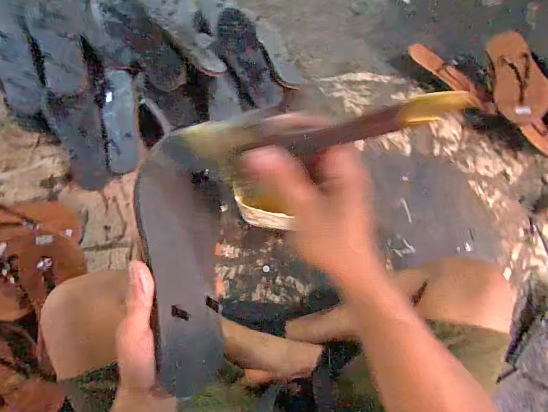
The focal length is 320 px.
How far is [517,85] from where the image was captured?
63.9 centimetres

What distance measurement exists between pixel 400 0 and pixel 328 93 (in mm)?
356

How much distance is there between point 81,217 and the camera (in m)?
0.655

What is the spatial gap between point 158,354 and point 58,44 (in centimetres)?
71.7

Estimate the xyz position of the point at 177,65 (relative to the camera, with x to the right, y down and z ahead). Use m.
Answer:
(-0.209, -0.305, 0.692)

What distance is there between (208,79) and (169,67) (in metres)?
0.084

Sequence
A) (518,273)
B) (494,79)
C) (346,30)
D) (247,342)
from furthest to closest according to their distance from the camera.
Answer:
(346,30), (494,79), (518,273), (247,342)

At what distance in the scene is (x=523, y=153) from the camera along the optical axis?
2.212 ft

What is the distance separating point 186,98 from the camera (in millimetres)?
701

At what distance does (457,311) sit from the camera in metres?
0.444

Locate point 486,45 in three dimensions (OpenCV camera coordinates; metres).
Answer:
(0.474, -0.357, 0.703)

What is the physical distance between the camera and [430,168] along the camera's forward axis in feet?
2.207

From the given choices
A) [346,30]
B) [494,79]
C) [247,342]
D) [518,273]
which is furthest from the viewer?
[346,30]

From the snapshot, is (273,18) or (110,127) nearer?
(110,127)

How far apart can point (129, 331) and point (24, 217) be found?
0.509 metres

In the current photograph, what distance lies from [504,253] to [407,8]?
2.123ft

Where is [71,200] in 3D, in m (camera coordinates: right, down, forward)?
(-0.418, -0.012, 0.666)

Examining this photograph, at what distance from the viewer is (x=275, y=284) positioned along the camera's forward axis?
61.8 cm

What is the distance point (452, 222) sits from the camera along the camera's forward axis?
2.080 feet

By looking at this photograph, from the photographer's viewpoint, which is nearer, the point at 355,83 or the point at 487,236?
the point at 487,236

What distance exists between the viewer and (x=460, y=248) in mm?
612

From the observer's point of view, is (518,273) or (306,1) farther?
(306,1)

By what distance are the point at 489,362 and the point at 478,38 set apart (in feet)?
2.258
